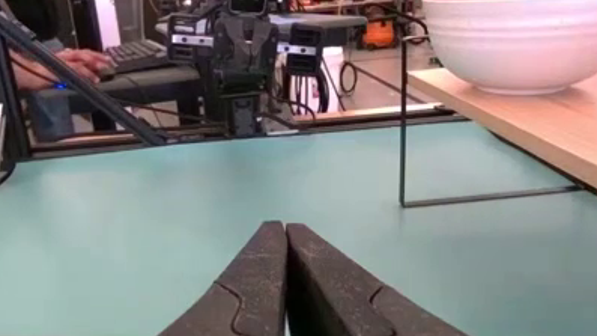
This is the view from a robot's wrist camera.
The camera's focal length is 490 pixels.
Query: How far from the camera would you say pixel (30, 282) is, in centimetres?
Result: 42.3 cm
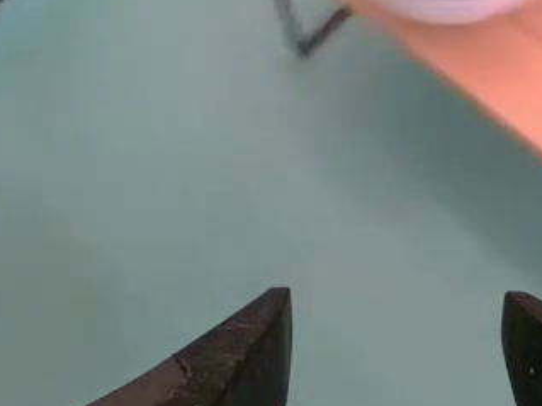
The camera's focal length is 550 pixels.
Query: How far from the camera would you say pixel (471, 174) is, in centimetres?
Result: 42.4 cm
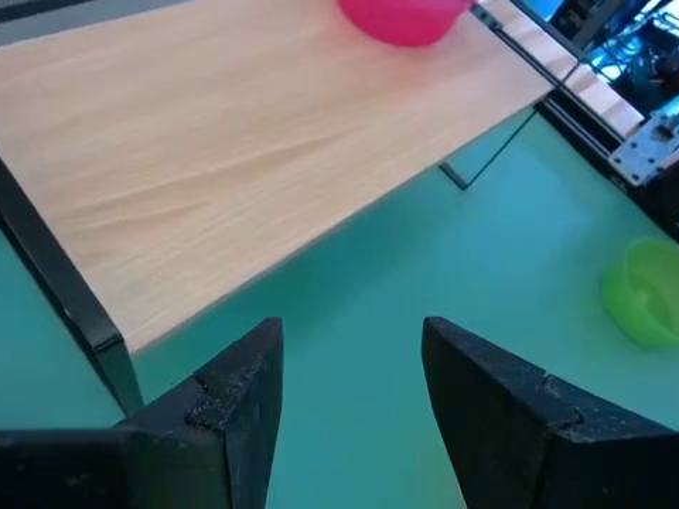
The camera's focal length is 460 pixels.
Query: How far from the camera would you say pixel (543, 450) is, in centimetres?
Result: 6.2 cm
